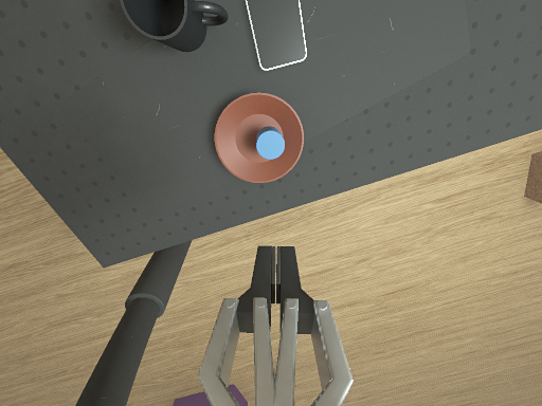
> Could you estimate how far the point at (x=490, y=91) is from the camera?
41.6 cm
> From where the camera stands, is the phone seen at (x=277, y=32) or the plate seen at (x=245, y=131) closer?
the phone
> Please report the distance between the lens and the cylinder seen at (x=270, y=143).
38.2 cm
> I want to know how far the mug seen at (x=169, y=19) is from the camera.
33.9 cm
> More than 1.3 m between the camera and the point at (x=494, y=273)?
yes
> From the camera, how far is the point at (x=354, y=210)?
134.3 cm
